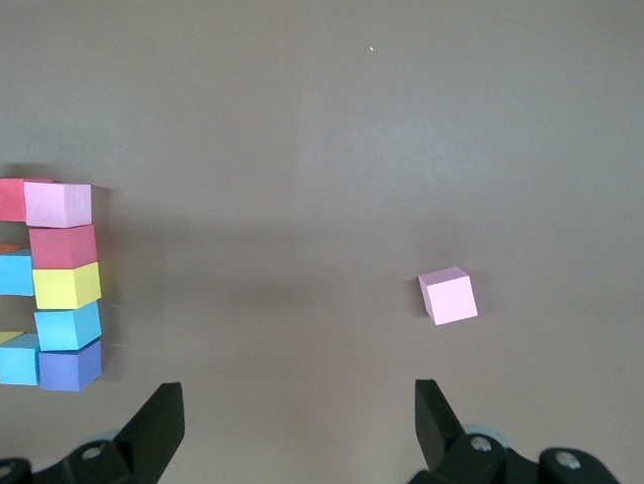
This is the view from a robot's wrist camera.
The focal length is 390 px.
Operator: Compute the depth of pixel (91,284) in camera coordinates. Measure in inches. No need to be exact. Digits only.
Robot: 24
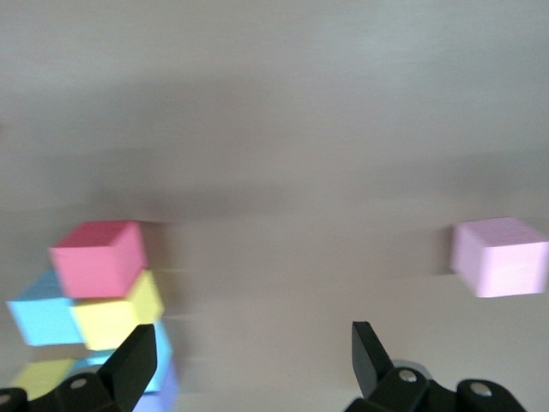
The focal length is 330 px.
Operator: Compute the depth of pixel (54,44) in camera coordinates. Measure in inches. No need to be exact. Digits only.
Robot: 12
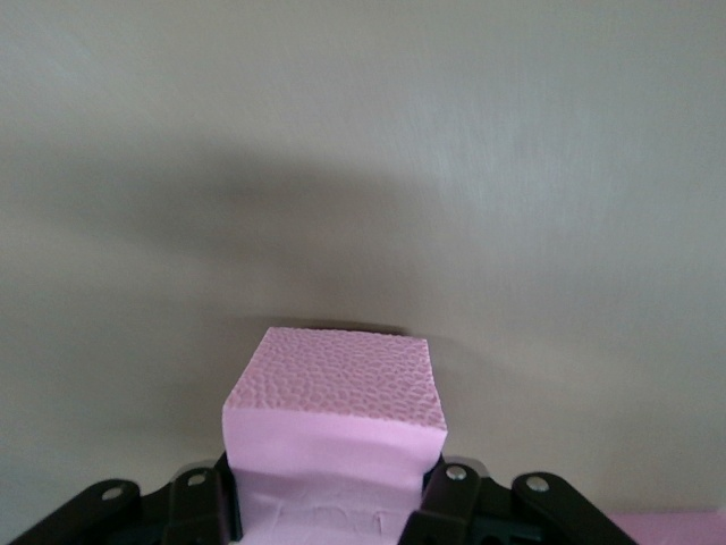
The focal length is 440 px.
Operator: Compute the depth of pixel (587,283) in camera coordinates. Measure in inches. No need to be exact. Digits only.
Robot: 7
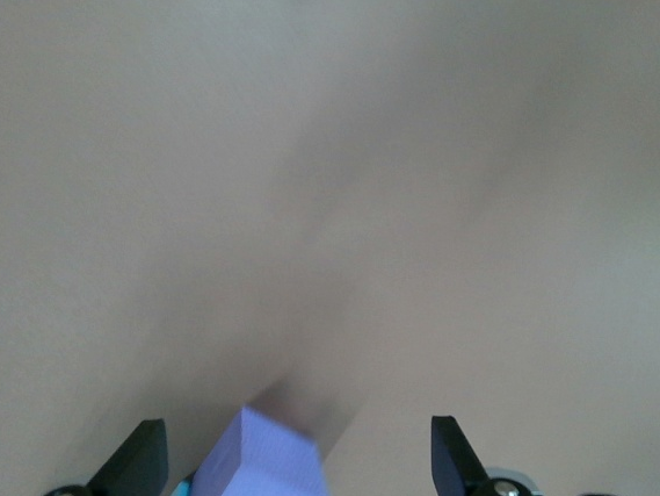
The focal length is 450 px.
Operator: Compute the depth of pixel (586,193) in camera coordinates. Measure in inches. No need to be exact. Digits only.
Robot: 12
